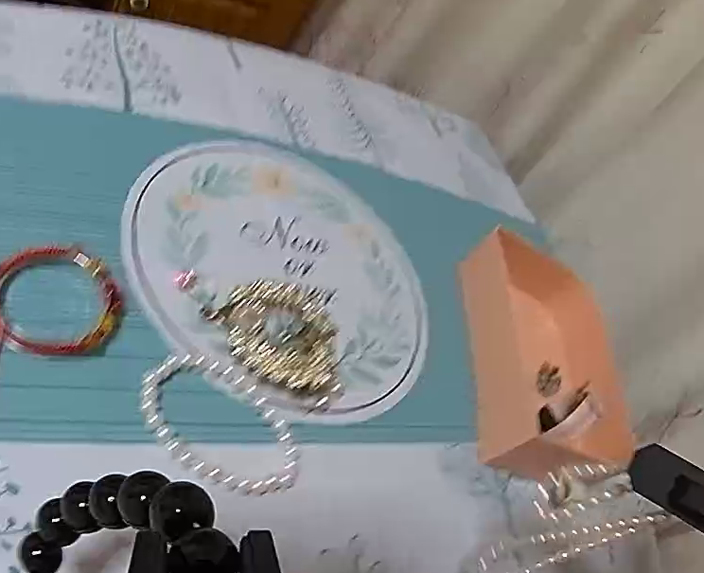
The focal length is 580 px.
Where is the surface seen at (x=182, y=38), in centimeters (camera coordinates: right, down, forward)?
(-12.9, -21.6, 45.1)

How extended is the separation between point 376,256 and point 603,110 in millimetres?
389

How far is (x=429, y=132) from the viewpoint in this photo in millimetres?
585

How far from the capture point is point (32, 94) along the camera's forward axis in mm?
324

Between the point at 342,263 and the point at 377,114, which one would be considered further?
the point at 377,114

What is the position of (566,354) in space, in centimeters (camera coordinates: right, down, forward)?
(19.1, 5.0, 48.7)

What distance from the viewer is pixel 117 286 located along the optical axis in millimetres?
276

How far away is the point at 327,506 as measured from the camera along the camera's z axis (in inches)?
10.76

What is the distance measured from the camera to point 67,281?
0.859ft

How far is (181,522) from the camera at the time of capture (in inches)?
4.64

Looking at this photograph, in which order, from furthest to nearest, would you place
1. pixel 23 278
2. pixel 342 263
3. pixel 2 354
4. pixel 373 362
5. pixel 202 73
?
pixel 202 73, pixel 342 263, pixel 373 362, pixel 23 278, pixel 2 354

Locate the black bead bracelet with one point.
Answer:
[102,510]

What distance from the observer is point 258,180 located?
386 mm

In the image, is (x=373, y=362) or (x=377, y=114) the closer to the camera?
(x=373, y=362)

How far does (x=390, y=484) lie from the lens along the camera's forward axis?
30.3 centimetres

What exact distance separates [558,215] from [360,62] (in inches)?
17.60

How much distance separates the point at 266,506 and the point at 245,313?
0.10 m

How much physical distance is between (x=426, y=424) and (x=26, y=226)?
25.2 cm
